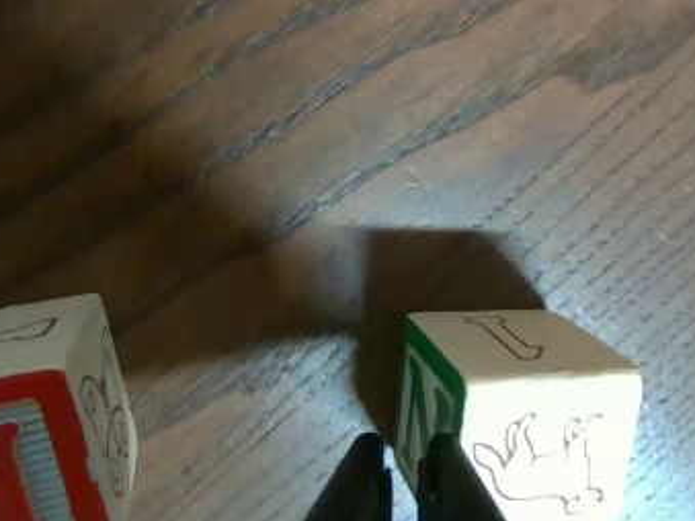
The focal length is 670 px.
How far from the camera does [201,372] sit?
0.115m

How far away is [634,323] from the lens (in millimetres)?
132

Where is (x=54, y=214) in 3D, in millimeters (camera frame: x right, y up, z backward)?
(-44, 7, -103)

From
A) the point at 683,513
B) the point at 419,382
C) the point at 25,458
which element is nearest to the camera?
the point at 25,458

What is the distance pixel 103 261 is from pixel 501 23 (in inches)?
2.96

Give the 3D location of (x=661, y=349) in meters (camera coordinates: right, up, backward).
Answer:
(0.066, -0.019, -0.135)

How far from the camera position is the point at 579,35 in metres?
0.113

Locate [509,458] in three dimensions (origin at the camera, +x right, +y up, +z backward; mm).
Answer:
(24, -29, -97)

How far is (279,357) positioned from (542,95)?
2.56 inches

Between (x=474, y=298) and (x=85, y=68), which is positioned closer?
(x=85, y=68)

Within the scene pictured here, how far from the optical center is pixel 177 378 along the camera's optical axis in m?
0.114

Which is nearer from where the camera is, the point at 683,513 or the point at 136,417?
the point at 136,417

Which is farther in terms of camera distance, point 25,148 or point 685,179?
point 685,179

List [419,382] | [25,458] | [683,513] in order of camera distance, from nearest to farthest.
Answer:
[25,458], [419,382], [683,513]

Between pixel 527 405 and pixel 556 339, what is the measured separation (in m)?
0.018

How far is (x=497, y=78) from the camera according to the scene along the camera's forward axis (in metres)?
0.112

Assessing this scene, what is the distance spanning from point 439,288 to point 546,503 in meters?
0.040

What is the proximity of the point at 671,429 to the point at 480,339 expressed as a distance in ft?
0.212

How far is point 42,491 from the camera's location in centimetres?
8.3

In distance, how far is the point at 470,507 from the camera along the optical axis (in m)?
0.073

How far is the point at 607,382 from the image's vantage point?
0.318 ft

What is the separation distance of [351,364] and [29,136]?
0.063m

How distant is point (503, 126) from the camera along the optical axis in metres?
0.114
